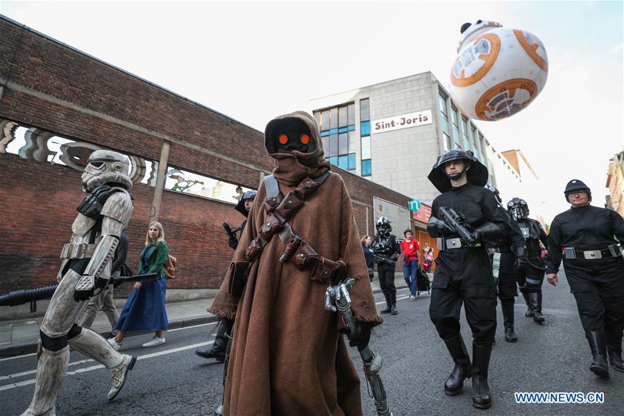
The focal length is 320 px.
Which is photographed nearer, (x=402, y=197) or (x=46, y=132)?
(x=46, y=132)

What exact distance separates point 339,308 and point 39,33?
10376 mm

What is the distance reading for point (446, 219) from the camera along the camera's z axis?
3227 millimetres

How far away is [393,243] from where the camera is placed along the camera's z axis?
25.6 feet

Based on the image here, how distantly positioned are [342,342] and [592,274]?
3.49 meters

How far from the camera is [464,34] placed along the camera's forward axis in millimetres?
6598

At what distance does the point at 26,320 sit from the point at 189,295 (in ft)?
13.0

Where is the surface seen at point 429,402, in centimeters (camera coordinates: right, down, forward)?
(101, 167, 274)

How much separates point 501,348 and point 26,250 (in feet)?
30.9

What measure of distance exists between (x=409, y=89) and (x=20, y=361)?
32623 millimetres

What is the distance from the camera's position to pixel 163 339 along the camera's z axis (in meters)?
5.15

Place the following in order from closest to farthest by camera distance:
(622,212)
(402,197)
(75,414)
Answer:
1. (75,414)
2. (402,197)
3. (622,212)

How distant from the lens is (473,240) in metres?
2.94

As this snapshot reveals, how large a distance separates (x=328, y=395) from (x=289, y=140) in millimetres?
1432

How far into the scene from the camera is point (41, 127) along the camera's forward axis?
7551 millimetres

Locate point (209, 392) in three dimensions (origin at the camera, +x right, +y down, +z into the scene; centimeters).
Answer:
(-99, 177, 307)

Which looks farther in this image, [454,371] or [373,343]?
[373,343]

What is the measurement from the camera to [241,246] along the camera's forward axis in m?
1.96

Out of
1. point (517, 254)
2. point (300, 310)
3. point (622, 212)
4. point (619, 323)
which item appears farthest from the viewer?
point (622, 212)

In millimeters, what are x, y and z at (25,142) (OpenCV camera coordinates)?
(-6617, -1522, 7371)

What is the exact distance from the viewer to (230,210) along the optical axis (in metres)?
11.5

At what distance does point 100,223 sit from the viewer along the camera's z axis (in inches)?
109
